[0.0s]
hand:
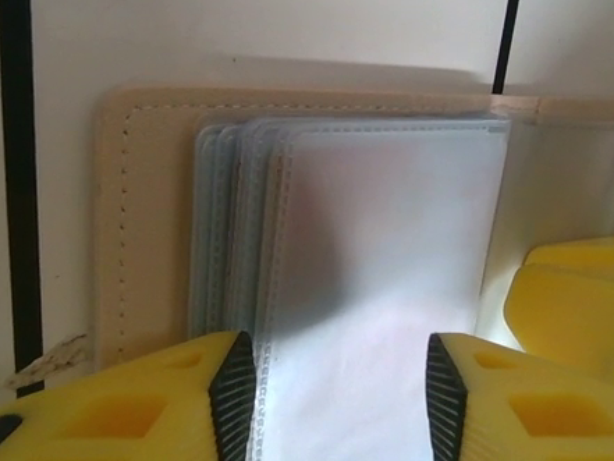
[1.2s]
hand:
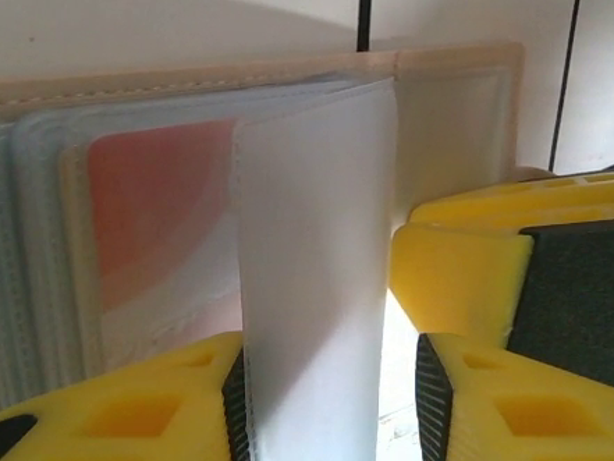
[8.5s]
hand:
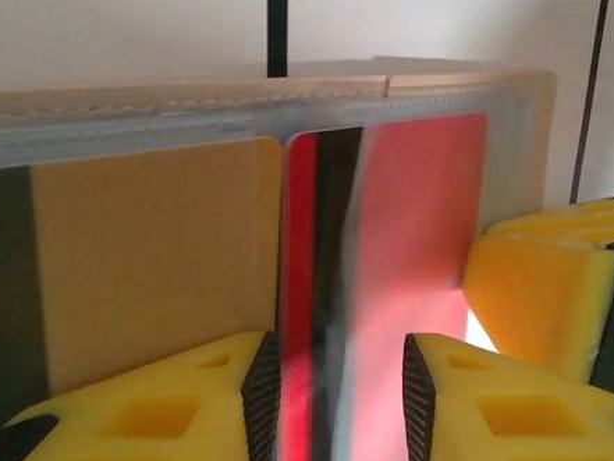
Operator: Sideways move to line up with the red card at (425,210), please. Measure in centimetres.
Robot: right by 1.8 cm
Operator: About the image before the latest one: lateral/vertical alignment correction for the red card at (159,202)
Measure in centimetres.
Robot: left by 3.2 cm, then up by 2.2 cm
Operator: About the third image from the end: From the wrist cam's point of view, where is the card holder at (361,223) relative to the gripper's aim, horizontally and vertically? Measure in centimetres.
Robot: right by 0.4 cm, then up by 1.6 cm
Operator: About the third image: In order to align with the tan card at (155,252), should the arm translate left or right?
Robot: left
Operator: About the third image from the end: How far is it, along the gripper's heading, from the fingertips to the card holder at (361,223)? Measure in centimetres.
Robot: about 1.7 cm
